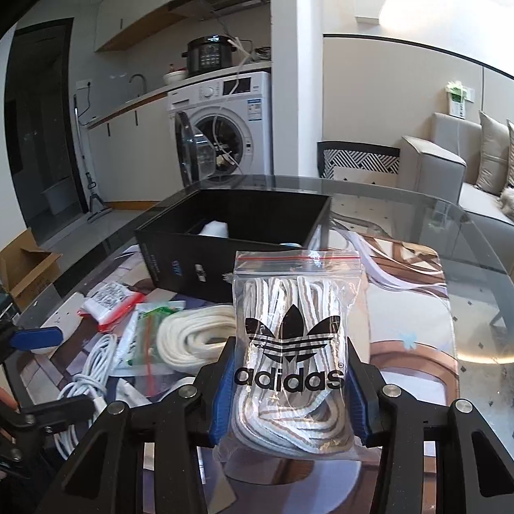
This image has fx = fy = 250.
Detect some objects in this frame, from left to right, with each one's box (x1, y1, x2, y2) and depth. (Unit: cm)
1. coiled white cable: [54, 334, 117, 460]; 13.0 cm
2. red and white packet: [78, 282, 145, 333]; 20.4 cm
3. black box: [136, 189, 331, 302]; 21.6 cm
4. coiled white cable: [156, 305, 236, 375]; 16.6 cm
5. white washing machine: [168, 71, 273, 176]; 98.2 cm
6. coiled white rope: [231, 276, 353, 458]; 8.5 cm

